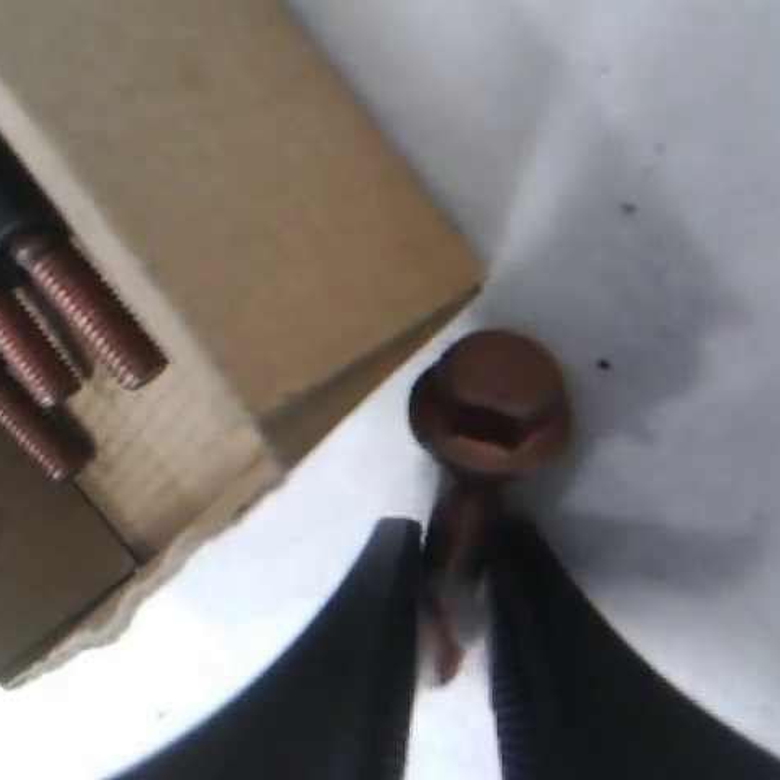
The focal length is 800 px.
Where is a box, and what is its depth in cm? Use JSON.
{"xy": [221, 177], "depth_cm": 8.1}
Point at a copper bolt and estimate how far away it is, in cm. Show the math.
Pixel: (62, 275)
Edges: (29, 234), (150, 380)
Size in the image = sqrt((150 - 29)^2 + (380 - 234)^2) = 190 px
True size: about 3.3 cm
Depth = focal length * true size / size in the image = 800 * 3.3 / 190 = 13.9 cm
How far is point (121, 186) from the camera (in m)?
0.07
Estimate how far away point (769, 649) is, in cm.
10.4
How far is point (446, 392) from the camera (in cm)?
9.8
